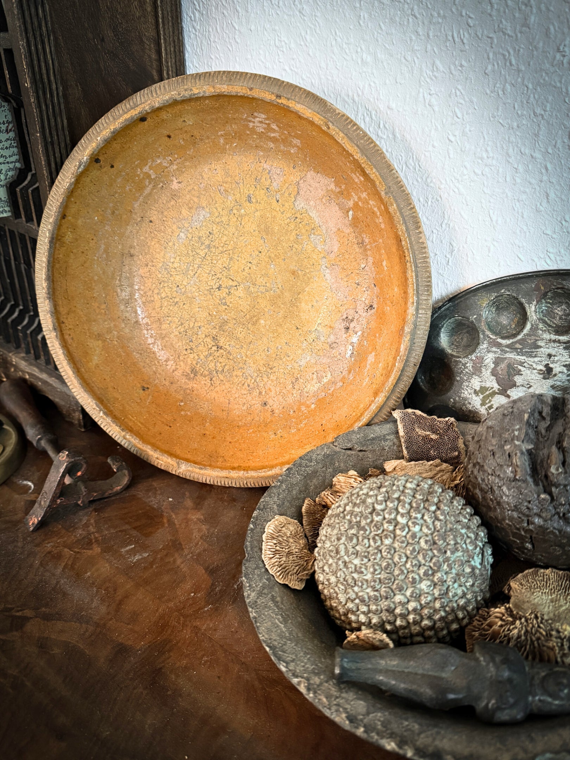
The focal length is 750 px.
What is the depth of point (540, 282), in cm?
61.1
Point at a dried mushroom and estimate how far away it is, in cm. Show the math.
Position in the image: (286, 552)
Endpoints: (276, 517), (298, 589)
Size in pixels = sqrt((298 - 276)**2 + (589 - 517)**2) = 75 px
Physical size ~ 5.2 cm
Depth = focal length * physical size / size in pixels = 750 * 5.2 / 75 = 52.0 cm
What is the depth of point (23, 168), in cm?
71.1
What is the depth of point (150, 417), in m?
0.701
